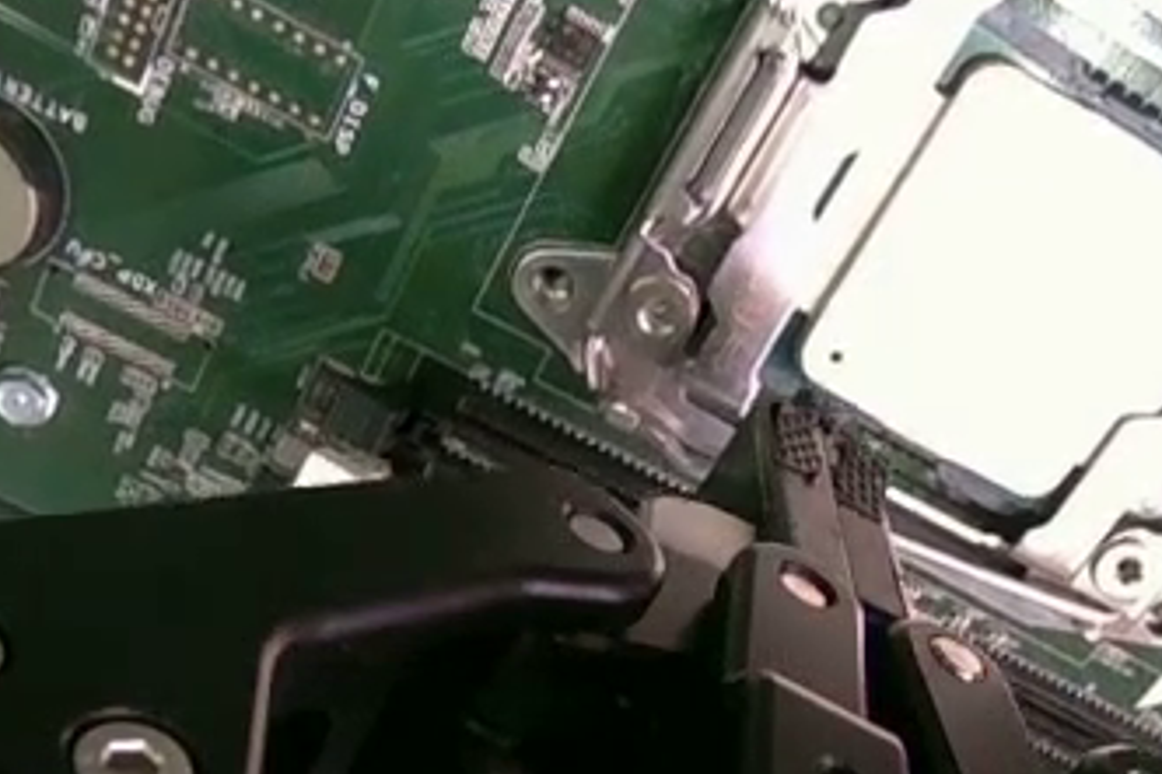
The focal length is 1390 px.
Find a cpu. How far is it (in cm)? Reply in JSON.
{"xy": [1069, 288], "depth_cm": 16.1}
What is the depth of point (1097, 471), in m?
0.17
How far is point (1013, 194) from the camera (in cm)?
15.6
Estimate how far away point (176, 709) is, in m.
0.08
